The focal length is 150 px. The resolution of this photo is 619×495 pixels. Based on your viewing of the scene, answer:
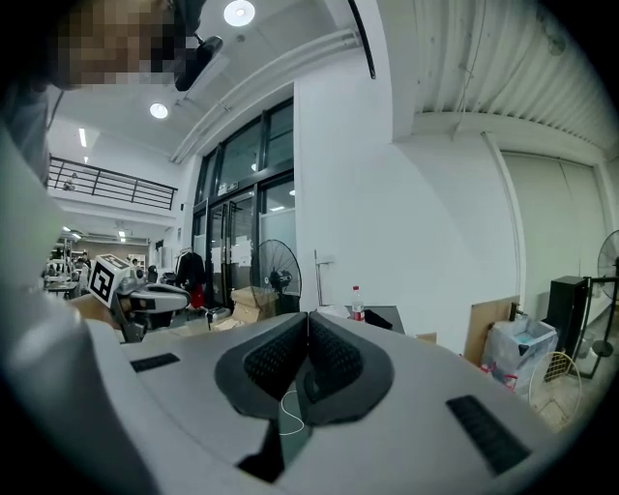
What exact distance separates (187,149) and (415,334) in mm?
6146

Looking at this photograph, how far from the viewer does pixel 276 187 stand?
223.0 centimetres

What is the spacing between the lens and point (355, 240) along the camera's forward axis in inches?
51.61

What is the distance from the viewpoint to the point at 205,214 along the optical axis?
312.5 centimetres

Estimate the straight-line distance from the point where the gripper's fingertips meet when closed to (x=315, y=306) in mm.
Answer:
1446

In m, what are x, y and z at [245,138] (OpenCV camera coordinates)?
(-1.501, -2.391, 2.731)

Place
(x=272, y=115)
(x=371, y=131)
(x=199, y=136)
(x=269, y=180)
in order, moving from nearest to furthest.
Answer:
(x=371, y=131), (x=269, y=180), (x=272, y=115), (x=199, y=136)

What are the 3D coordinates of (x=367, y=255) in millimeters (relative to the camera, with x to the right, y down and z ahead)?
(498, 104, 1261)

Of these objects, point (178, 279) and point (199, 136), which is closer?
point (178, 279)

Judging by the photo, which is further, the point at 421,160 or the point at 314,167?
the point at 314,167

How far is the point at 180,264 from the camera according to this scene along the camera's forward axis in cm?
233.5

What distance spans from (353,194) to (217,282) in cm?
300.9

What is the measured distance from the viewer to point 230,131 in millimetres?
2795

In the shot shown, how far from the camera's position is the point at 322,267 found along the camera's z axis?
1.435 m

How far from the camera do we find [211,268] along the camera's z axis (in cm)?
280.7

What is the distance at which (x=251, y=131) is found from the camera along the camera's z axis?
2649mm

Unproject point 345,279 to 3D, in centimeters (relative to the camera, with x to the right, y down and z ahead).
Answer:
(32.3, 33.7, 133.3)

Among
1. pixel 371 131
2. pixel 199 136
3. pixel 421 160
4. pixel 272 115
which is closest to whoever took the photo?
pixel 421 160

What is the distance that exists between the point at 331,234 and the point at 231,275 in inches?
81.94

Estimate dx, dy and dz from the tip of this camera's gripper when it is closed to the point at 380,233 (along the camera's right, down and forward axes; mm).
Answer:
(616, -147, 1110)

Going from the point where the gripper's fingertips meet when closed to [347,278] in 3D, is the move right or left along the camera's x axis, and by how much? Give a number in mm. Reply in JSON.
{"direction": "right", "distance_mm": 346}

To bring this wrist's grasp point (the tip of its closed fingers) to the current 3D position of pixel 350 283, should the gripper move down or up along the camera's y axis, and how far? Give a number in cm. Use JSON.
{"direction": "down", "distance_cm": 31.7}

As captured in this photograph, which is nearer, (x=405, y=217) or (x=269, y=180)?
(x=405, y=217)

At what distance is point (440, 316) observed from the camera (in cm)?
94.0

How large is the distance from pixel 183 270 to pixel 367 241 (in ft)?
10.711

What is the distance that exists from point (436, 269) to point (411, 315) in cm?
45.4

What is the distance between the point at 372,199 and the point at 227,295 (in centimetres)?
279.9
